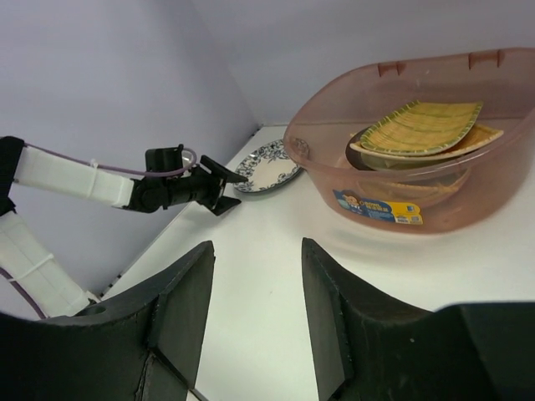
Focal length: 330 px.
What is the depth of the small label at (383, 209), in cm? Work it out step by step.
True size ≈ 13.8 cm
Edges: (337, 199), (421, 217)
Apparent size = sqrt((421 - 337)^2 + (217 - 199)^2) = 86 px
Distance from the camera = focal length * true size / apparent size = 330 * 13.8 / 86 = 53.0 cm
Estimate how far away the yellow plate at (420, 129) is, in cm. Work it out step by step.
True size ≈ 16.6 cm
Edges: (370, 128), (470, 129)
Apparent size = sqrt((470 - 370)^2 + (129 - 128)^2) = 100 px
Distance from the camera = focal length * true size / apparent size = 330 * 16.6 / 100 = 54.8 cm
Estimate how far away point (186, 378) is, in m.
0.100
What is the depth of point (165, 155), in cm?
64.5
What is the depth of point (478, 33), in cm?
58.6
